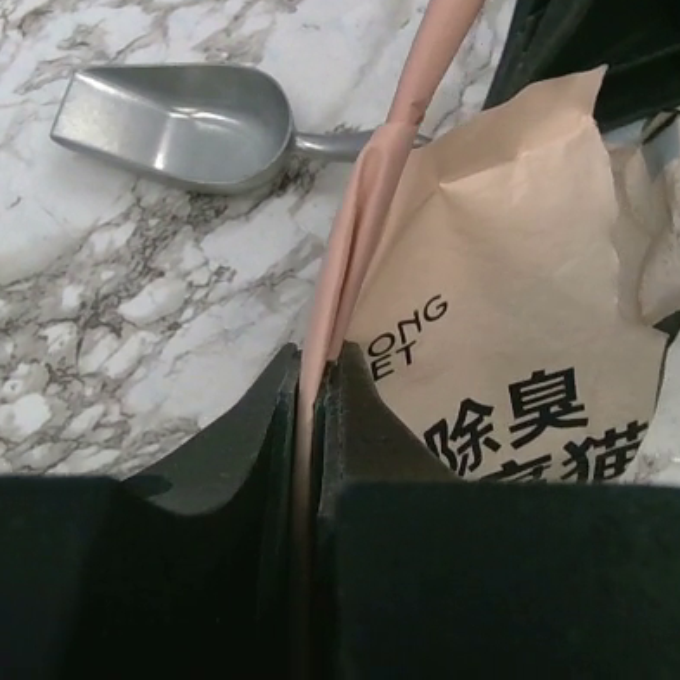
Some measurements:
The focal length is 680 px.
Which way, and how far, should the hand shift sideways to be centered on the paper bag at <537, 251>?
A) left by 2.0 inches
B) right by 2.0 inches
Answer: B
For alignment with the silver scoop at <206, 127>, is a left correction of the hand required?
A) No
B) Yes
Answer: B
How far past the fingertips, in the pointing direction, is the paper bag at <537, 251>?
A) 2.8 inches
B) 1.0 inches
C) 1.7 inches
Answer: B
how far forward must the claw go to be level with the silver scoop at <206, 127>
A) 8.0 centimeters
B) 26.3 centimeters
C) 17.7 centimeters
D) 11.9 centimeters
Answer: B
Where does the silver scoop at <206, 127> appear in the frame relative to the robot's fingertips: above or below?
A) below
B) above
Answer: B
